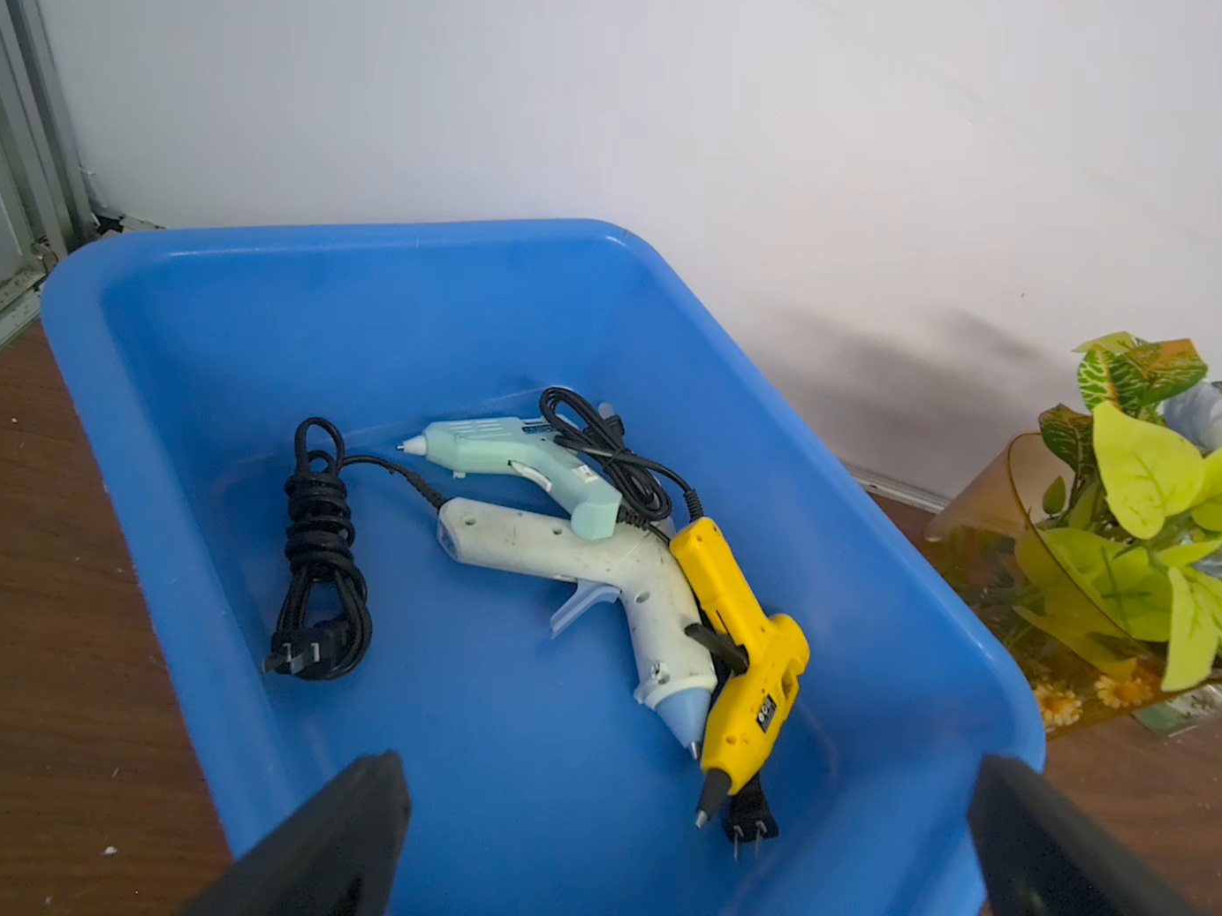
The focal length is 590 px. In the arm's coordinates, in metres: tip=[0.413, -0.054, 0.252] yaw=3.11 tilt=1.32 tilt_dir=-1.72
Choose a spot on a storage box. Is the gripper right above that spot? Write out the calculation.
Storage box: at (194, 371)
Spot straight below the gripper: below the picture
Gap right in the picture ~ -0.182 m
Gap up in the picture ~ 0.190 m
Picture right, in the arm's axes = (cos(yaw), sin(yaw)) = (cos(3.11), sin(3.11)) = (-1.000, 0.032)
Picture up, in the arm's axes = (-sin(yaw), cos(yaw)) = (-0.032, -1.000)
Move = gap right * picture right + gap up * picture up = -0.182 * (-1.000, 0.032) + 0.190 * (-0.032, -1.000) = (0.176, -0.196) m
Goal = tip + move = (0.413, -0.054) + (0.176, -0.196) = (0.589, -0.250) m
Length of the move = sqrt(0.176**2 + (-0.196)**2) = 0.263 m
Lined up (within 0.02 m)? 0.263 >= 0.02, so no
